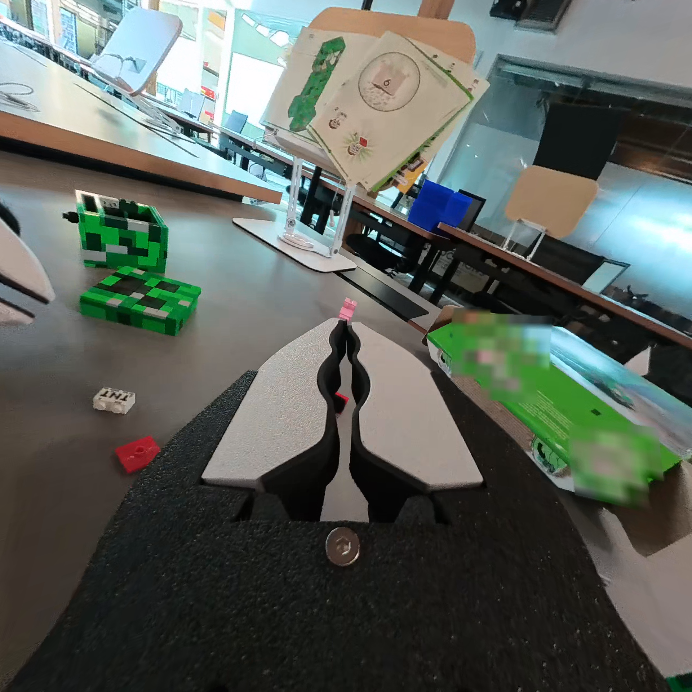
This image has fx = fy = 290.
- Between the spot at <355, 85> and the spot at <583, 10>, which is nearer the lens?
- The nearer one is the spot at <355, 85>.
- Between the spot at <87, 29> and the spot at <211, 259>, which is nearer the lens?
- The nearer one is the spot at <211, 259>.
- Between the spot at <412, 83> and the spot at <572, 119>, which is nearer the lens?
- The nearer one is the spot at <412, 83>.
